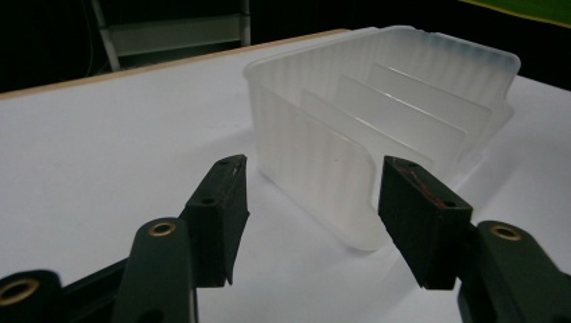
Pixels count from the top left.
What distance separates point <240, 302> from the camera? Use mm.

176 millimetres

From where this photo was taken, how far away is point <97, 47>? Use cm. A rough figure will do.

144 centimetres

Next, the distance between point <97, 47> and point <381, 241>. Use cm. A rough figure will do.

171 centimetres

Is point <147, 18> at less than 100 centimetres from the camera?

no

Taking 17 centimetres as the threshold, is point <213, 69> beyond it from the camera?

yes

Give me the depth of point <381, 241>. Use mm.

205 millimetres

